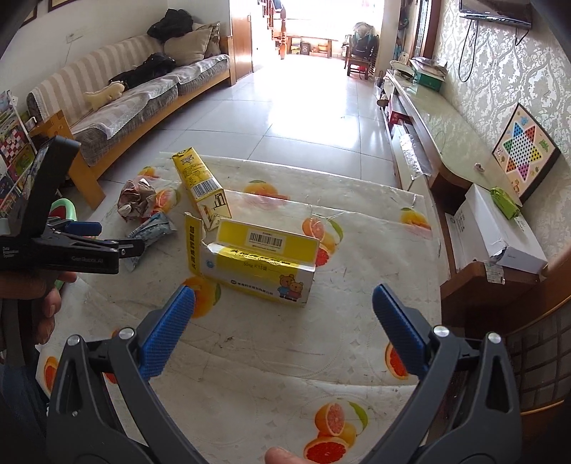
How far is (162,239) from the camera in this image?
272 mm

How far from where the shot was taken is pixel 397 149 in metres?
1.02

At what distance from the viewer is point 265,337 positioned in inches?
7.92

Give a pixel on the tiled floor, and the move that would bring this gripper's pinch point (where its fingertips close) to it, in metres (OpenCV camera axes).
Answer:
[303, 106], offset (0.154, -0.984, 1.472)

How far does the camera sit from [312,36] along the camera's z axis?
3.25 metres

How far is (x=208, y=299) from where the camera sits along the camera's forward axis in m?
0.23

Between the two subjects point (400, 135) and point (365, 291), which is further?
point (400, 135)

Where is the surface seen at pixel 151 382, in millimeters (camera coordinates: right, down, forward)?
(-141, 169, 156)

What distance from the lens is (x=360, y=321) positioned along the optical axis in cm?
21.1

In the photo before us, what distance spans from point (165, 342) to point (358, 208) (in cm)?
29.6

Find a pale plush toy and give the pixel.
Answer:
(105,95)

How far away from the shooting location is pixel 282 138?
1.26m

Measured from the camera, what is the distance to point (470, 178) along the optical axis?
0.46m

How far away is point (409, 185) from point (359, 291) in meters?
0.76

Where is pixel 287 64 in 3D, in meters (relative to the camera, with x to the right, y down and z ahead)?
(0.047, -2.444, 2.737)

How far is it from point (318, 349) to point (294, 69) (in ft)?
10.67

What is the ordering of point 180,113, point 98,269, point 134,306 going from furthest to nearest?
point 180,113
point 134,306
point 98,269

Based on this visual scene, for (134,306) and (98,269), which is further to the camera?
(134,306)

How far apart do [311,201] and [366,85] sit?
277.6cm

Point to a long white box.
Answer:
[496,228]
